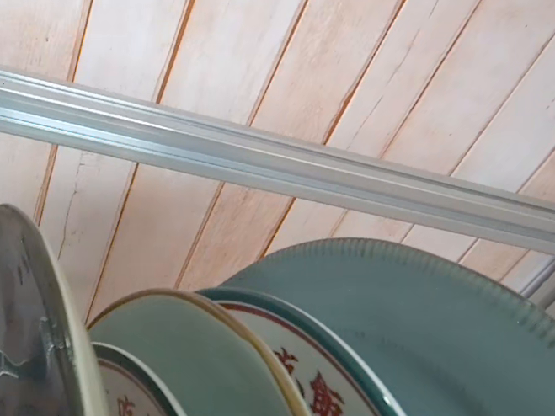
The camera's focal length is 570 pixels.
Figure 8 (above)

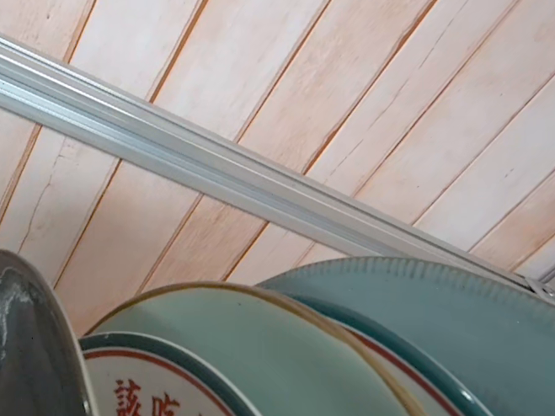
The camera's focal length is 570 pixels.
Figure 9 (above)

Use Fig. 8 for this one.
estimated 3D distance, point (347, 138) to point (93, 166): 20.2 centimeters.
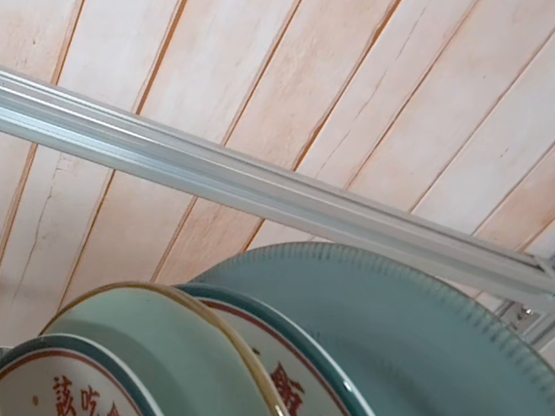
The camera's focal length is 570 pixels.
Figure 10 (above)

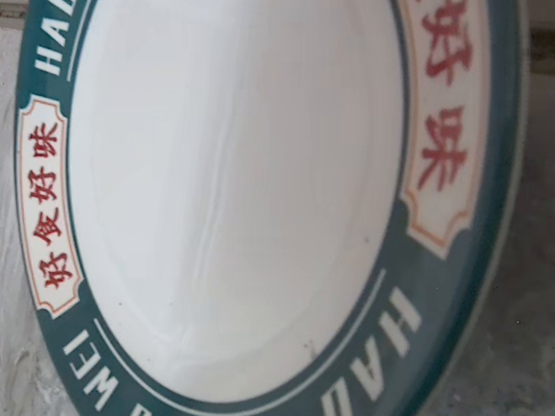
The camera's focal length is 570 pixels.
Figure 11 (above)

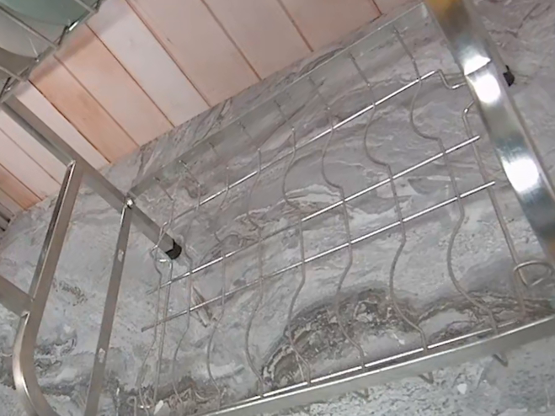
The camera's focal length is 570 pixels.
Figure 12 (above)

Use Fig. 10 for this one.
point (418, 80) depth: 47.9 centimeters.
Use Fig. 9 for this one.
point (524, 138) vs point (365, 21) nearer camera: Point (365, 21).
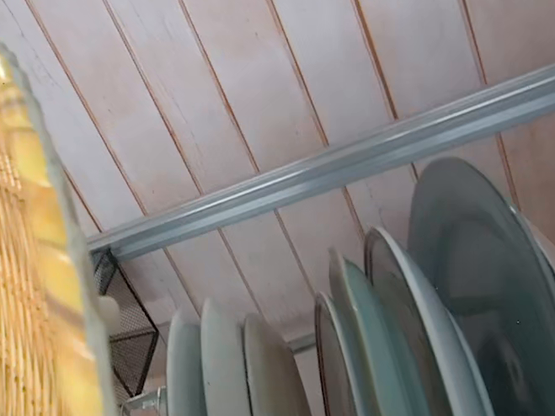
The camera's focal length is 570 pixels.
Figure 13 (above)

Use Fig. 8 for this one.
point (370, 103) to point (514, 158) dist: 14.5 centimeters.
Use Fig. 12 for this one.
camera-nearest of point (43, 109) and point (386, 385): Point (386, 385).
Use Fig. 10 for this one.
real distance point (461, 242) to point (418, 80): 14.7 centimeters.
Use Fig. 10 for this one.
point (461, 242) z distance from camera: 55.0 centimeters.
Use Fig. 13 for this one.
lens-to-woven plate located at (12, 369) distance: 14.5 centimeters.
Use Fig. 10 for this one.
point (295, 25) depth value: 42.4 centimeters.
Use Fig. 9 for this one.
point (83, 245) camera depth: 44.4 centimeters.
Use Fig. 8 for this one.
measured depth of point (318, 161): 44.9 centimeters.
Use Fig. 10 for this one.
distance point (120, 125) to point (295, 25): 14.1 centimeters.
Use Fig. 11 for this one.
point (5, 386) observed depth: 31.1 centimeters.
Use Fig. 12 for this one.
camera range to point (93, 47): 70.4 centimeters.
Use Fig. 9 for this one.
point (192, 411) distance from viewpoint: 13.5 centimeters.
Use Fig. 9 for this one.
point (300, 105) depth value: 43.9 centimeters.
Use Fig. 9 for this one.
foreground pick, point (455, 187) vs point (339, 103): Point (339, 103).
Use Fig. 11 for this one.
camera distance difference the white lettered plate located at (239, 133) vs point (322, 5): 2.3 centimeters.
